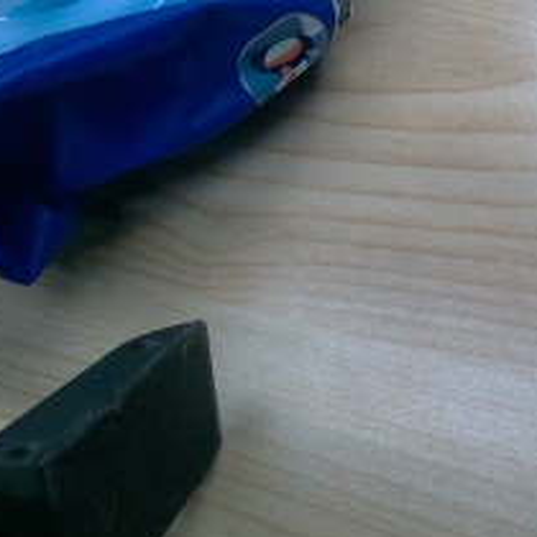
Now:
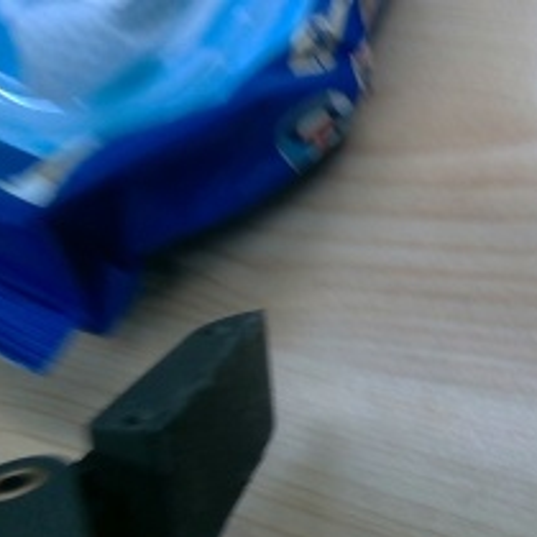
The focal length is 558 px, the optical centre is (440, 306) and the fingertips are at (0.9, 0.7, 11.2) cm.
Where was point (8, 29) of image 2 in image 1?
out of view
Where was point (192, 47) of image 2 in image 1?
out of view
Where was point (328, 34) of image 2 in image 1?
out of view
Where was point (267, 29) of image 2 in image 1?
out of view
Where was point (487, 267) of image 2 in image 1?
[474, 220]
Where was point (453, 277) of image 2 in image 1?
[437, 231]
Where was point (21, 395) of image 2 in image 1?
out of view
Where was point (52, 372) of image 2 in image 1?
out of view
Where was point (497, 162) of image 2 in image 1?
[488, 105]
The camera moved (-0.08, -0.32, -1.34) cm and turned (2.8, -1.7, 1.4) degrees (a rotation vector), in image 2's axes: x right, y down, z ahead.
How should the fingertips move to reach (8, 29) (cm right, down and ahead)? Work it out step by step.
In image 1: out of view, so can't triangulate
Depth ≈ 11.9 cm
Right of the camera = (x - centre x) * depth / focal length = (8 - 440) * 11.9 / 558 = -9.2 cm
Down from the camera = (y - centre y) * depth / focal length = (29 - 306) * 11.9 / 558 = -5.9 cm
From the fingertips = (right, down, depth) - fingertips = (-9.2, -5.9, 11.9) - (0.9, 0.7, 11.2) = (-10.1, -6.6, 0.7) cm
Between the fingers? no
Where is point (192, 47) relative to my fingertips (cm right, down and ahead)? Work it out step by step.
In image 1: out of view, so can't triangulate
Depth ≈ 12.0 cm
Right of the camera = (x - centre x) * depth / focal length = (192 - 440) * 12.0 / 558 = -5.3 cm
Down from the camera = (y - centre y) * depth / focal length = (47 - 306) * 12.0 / 558 = -5.6 cm
From the fingertips = (right, down, depth) - fingertips = (-5.3, -5.6, 12.0) - (0.9, 0.7, 11.2) = (-6.2, -6.3, 0.8) cm
Between the fingers? no
